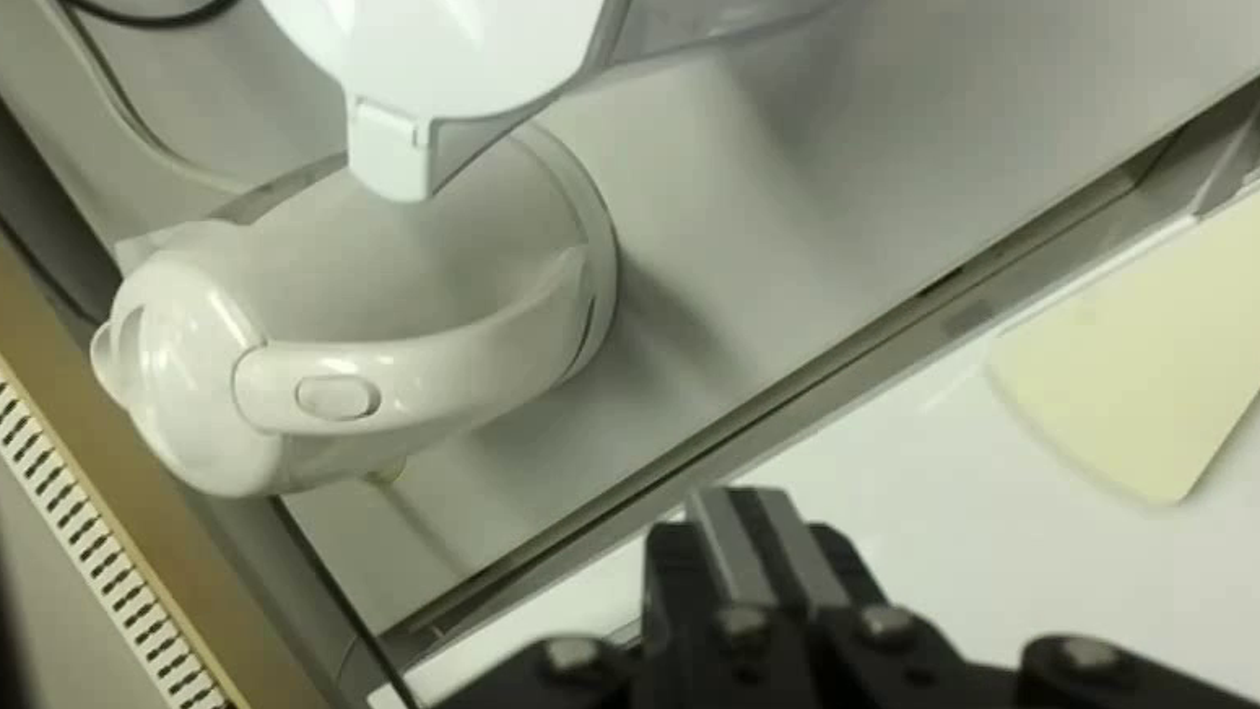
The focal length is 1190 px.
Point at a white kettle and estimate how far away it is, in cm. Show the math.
Position in the image: (394, 329)
Edges: (314, 183), (407, 457)
Span in pixels = sqrt((407 - 314)**2 + (457 - 183)**2) = 289 px
Actual span ~ 12.9 cm
Depth = focal length * actual span / span in pixels = 1190 * 12.9 / 289 = 53.1 cm
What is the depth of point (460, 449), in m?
0.769
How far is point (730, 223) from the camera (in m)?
0.625
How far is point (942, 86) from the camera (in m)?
0.538
